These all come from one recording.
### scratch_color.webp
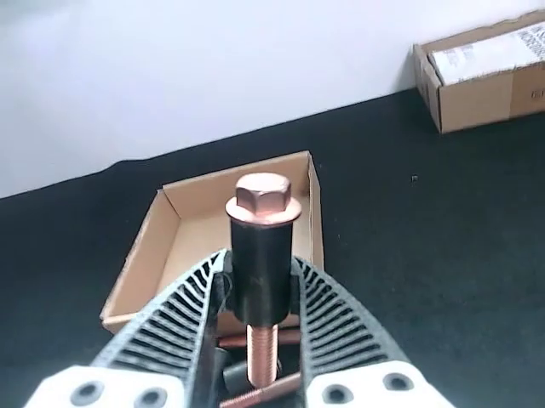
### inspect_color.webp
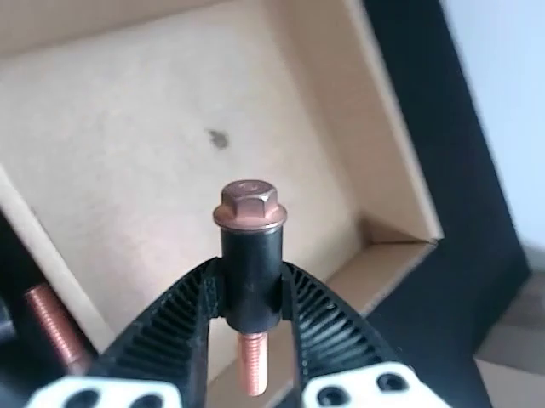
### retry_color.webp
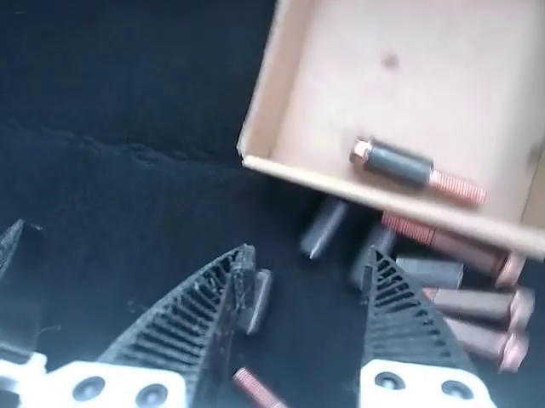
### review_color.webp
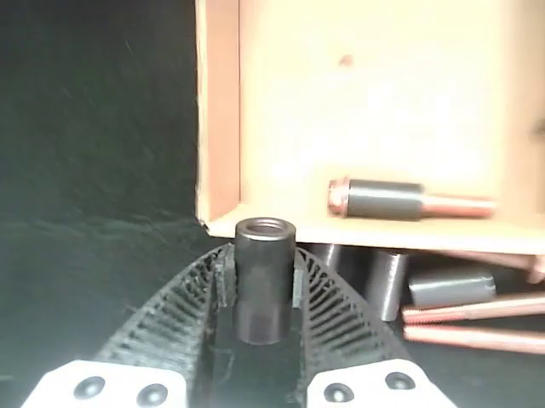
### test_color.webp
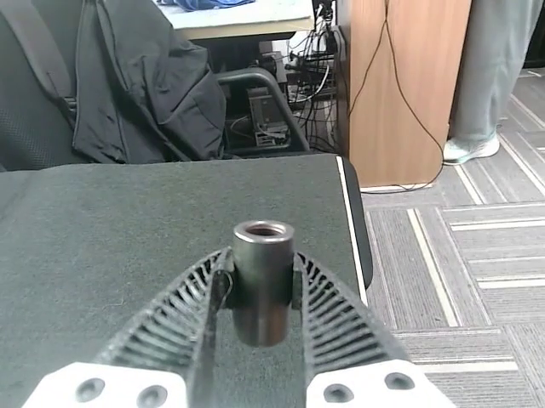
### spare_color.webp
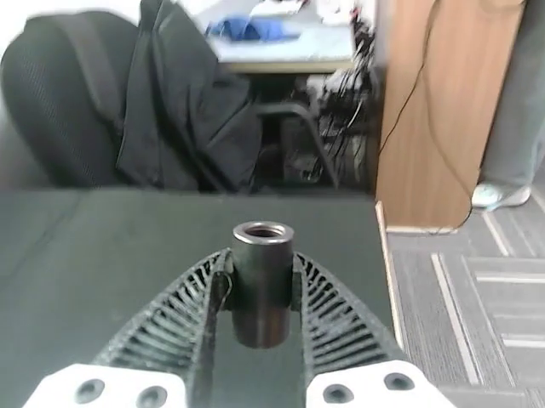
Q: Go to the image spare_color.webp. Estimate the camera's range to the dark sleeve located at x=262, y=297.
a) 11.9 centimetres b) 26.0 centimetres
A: a)
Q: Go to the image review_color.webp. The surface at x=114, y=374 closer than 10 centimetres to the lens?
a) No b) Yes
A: b)
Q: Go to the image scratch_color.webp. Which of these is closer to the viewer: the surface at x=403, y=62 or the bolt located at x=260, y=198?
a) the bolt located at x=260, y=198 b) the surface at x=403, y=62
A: a)
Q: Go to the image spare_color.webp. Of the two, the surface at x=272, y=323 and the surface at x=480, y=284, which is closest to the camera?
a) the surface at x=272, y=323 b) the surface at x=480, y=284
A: a)
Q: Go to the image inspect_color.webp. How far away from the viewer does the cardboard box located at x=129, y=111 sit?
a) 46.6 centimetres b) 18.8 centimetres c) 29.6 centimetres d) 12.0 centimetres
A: b)
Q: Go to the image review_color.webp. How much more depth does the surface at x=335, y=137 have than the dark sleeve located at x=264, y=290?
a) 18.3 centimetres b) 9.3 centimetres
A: b)
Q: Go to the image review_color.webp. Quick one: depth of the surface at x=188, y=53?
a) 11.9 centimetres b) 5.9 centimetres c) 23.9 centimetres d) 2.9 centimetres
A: c)
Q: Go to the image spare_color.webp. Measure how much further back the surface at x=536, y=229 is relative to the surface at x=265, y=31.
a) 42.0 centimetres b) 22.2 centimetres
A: b)
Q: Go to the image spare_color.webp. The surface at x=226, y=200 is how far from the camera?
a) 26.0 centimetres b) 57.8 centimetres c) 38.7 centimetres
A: c)
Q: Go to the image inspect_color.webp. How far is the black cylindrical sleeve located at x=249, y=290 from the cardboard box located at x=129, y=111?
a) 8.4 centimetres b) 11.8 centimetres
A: b)
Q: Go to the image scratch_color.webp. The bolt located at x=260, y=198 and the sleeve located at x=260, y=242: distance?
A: 1.3 centimetres
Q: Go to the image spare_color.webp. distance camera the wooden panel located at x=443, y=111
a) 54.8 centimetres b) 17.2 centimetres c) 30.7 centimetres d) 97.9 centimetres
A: d)
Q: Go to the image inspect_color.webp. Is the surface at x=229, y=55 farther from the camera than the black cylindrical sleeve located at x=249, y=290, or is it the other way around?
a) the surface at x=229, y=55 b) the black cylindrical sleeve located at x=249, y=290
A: a)
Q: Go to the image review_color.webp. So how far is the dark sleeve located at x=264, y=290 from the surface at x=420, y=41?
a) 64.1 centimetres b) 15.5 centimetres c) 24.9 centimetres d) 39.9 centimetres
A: b)
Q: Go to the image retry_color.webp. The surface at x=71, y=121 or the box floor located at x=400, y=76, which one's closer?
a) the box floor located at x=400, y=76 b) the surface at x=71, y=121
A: a)
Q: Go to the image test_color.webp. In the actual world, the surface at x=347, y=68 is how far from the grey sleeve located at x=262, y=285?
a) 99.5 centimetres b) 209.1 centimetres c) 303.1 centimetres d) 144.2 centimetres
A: a)
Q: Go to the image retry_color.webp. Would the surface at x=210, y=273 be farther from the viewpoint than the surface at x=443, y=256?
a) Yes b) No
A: b)
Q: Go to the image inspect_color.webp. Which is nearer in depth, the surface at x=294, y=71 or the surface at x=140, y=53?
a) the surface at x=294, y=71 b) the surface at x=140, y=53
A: b)
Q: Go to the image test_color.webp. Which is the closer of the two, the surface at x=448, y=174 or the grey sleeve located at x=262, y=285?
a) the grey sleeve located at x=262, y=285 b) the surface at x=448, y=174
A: a)
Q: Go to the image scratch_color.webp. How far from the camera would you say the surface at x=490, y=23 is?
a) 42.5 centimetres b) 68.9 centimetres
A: a)
